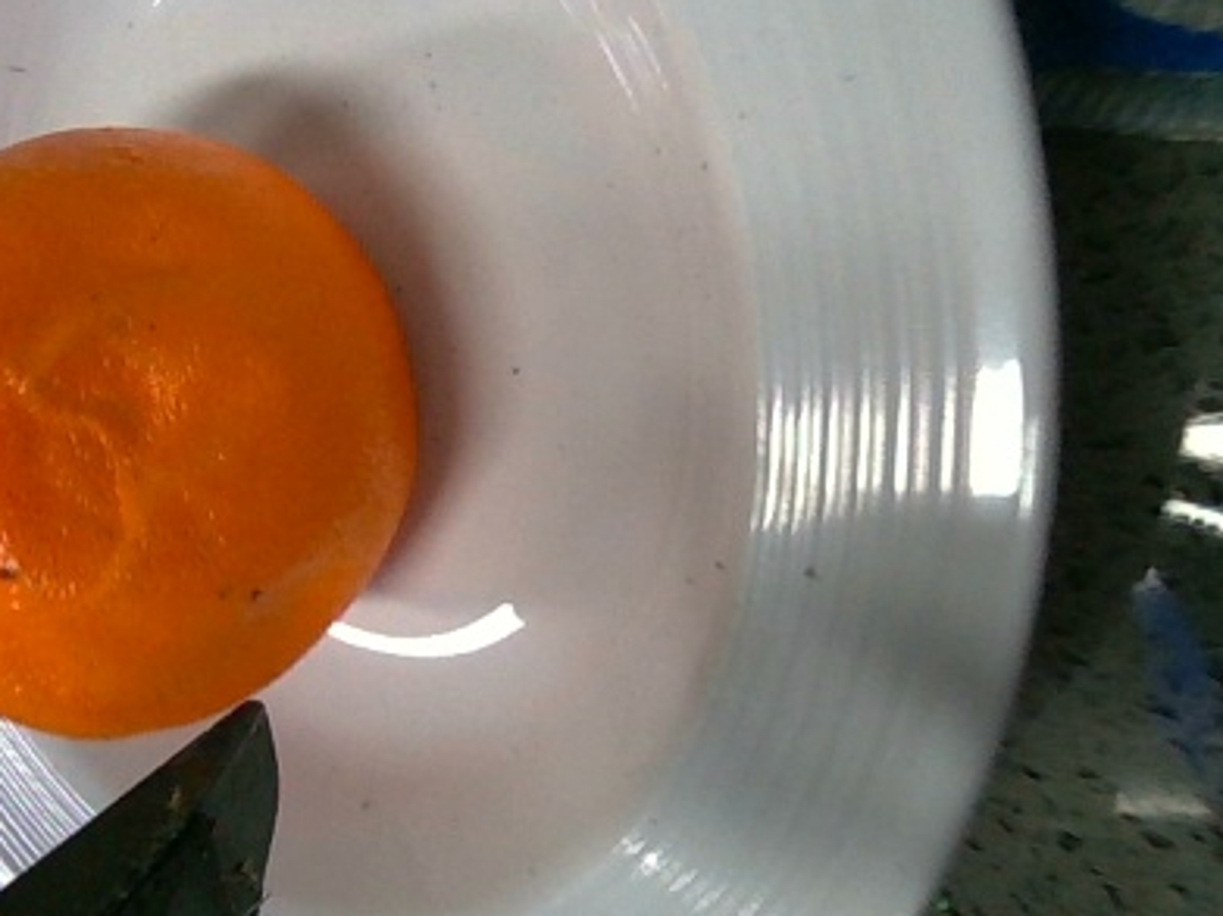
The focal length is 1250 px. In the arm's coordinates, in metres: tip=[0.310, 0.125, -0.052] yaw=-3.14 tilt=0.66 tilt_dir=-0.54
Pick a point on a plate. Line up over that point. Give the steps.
Plate: at (570, 876)
Spot straight below the gripper: (856, 665)
Gap right in the image: about -0.036 m
Gap up in the image: about -0.036 m
Image right, in the arm's axes = (cos(yaw), sin(yaw)) = (cos(-3.14), sin(-3.14)) = (-1.000, -0.002)
Image up, in the arm's axes = (-sin(yaw), cos(yaw)) = (0.002, -1.000)
Move = gap right * image right + gap up * image up = -0.036 * (-1.000, -0.002) + (-0.036) * (0.002, -1.000) = (0.036, 0.036) m
Goal = tip + move = (0.310, 0.125) + (0.036, 0.036) = (0.346, 0.161) m
Length of the move = sqrt(0.036^2 + 0.036^2) = 0.051 m
Lined up to begin with (within 0.02 m)? 0.051 >= 0.02, so no
